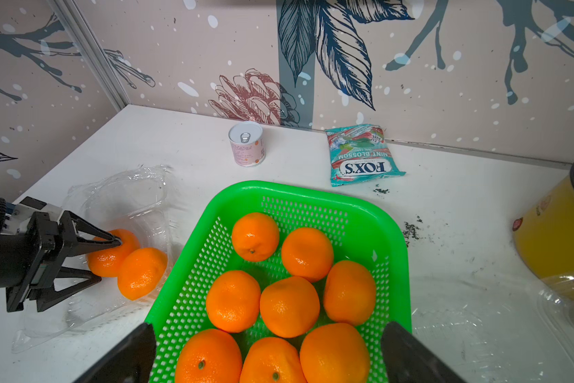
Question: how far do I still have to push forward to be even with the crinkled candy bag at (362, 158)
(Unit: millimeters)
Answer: 386

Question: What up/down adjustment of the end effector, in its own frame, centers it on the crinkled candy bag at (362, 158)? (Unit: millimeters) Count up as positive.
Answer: -44

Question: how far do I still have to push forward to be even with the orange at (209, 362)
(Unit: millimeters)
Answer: 89

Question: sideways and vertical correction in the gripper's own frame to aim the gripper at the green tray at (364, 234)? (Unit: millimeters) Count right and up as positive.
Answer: 133, -94

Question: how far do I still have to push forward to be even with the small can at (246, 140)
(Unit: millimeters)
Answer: 422

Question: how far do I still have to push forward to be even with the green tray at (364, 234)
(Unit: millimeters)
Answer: 210

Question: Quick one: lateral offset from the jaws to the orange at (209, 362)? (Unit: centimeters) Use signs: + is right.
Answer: -6.6

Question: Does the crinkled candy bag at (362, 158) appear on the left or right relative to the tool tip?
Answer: right

